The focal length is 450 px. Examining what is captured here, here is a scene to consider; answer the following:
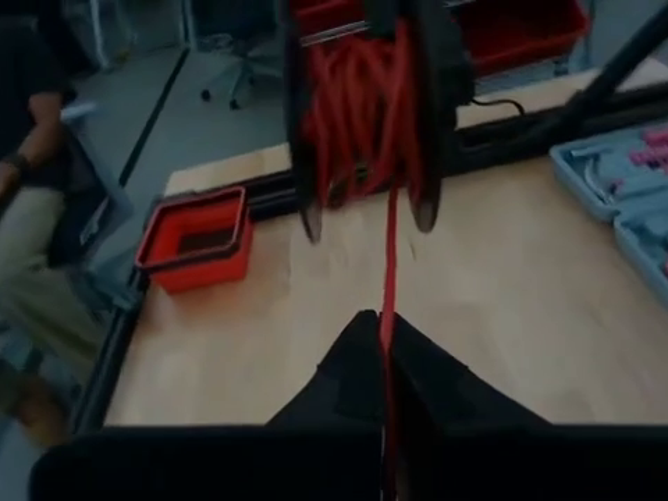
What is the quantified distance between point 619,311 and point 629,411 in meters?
0.088

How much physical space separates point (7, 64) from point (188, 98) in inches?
80.37

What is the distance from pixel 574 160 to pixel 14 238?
46.64 inches

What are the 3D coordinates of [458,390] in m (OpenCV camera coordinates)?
(0.019, 0.021, 0.066)

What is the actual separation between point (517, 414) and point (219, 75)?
12.281ft

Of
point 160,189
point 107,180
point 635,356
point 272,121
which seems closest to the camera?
point 635,356

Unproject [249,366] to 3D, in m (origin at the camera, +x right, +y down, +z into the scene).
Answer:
(-0.076, 0.105, 0.408)

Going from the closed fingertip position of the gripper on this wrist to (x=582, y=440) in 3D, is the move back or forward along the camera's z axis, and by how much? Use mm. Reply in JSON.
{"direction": "back", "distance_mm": 74}

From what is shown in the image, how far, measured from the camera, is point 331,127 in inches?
4.57

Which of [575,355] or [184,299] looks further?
[184,299]

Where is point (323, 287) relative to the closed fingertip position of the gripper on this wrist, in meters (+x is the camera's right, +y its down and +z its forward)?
(-0.023, 0.018, 0.348)

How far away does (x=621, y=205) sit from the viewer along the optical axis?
16.01 inches

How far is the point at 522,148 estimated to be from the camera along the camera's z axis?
51.9 centimetres

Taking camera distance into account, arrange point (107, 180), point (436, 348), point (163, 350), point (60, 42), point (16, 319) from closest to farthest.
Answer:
1. point (436, 348)
2. point (163, 350)
3. point (16, 319)
4. point (107, 180)
5. point (60, 42)

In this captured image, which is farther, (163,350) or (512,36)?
(512,36)

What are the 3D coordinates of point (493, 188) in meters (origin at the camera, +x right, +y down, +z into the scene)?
(0.180, -0.070, 0.504)

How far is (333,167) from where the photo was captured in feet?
0.391

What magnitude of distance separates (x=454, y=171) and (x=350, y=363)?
0.496 meters

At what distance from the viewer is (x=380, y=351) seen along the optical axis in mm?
81

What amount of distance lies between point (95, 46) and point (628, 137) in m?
4.978

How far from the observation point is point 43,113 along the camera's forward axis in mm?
1357

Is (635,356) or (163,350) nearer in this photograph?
(635,356)

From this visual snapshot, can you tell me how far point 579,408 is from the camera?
1.015 ft

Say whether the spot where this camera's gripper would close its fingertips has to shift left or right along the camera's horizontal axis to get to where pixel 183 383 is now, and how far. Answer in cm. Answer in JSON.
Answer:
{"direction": "left", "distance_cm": 15.0}

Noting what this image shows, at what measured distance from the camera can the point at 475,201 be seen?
0.496 m

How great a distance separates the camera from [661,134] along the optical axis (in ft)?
1.542

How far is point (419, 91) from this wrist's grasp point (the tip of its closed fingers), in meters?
0.060
